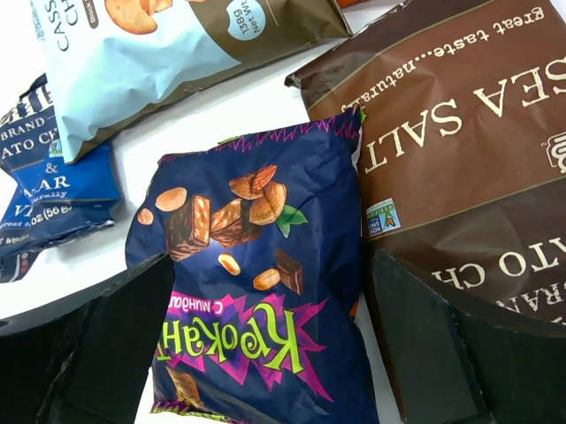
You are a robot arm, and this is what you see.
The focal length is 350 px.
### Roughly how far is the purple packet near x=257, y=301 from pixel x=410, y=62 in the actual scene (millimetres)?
Estimated: 161 millimetres.

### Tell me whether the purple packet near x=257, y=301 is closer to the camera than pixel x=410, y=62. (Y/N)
N

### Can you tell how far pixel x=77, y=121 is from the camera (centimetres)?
About 27.8 centimetres.

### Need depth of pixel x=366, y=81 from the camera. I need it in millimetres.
Pixel x=366, y=81 sits about 201 millimetres away.

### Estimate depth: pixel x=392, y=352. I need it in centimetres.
Depth: 12.5 centimetres.

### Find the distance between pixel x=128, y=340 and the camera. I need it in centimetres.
10.6 centimetres from the camera.

